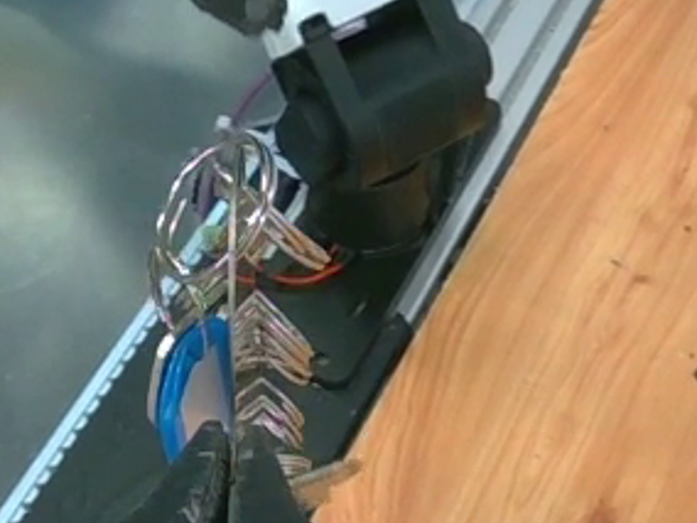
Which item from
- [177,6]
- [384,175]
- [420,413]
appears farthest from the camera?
[177,6]

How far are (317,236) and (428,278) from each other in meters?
0.061

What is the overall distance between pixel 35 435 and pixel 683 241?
34.1cm

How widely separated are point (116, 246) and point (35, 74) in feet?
0.497

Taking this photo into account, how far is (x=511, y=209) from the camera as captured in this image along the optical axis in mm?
572

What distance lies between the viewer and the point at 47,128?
0.626 meters

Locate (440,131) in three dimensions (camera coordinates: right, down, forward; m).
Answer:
(0.039, -0.056, 0.462)

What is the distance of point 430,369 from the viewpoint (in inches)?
20.44

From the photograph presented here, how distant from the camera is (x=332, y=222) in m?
0.526

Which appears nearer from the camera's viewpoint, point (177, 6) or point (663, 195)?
point (663, 195)

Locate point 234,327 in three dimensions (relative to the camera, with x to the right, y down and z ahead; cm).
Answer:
(-1.7, 1.0, 15.2)

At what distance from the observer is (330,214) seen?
52.2cm

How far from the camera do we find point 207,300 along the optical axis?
16.2 centimetres

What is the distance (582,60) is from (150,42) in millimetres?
263

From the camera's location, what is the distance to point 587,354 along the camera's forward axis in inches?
20.43

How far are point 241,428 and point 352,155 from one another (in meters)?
0.314

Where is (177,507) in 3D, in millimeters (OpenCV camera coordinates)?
(-17, 25, 105)

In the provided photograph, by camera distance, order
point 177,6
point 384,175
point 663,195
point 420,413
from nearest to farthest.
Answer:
point 384,175, point 420,413, point 663,195, point 177,6

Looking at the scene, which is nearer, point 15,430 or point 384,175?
point 384,175

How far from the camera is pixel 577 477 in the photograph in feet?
1.585

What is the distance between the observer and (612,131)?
59.8 centimetres

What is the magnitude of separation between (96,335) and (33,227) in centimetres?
8.6

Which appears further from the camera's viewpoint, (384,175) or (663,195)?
(663,195)
